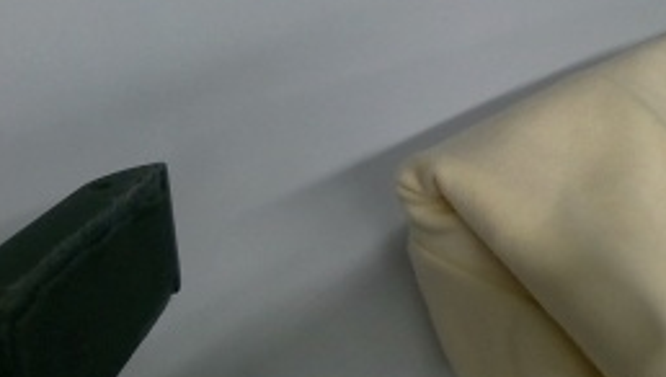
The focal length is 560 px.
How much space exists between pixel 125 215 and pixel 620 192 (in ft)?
0.33

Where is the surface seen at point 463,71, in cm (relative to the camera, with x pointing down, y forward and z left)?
(-3.8, 17.7, -4.2)

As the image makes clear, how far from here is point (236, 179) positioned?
14.6 centimetres

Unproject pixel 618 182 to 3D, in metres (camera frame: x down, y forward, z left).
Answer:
(-0.001, 0.121, -0.065)

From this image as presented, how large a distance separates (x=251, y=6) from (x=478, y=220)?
0.10 meters

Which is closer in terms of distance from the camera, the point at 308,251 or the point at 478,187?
the point at 478,187

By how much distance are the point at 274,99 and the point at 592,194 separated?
0.286 ft

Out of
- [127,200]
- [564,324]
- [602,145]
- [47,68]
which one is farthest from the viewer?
[47,68]

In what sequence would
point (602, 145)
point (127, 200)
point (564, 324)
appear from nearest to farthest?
point (127, 200) < point (564, 324) < point (602, 145)

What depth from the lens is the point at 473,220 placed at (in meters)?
0.11

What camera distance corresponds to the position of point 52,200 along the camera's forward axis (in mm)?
135

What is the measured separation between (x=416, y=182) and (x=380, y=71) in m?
0.07

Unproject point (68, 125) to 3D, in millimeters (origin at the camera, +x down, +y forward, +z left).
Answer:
(-16, 143, 64)

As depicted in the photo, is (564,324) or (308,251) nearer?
(564,324)

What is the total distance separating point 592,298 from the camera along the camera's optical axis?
10.0 cm

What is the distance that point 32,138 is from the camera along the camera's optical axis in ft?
0.46

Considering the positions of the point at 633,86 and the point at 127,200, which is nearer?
the point at 127,200

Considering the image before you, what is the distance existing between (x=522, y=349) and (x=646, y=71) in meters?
0.10

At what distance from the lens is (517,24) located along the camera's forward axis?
0.19m

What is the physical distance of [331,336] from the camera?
13.4cm

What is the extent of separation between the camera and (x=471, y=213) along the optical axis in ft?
0.36

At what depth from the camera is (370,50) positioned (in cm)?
17.3
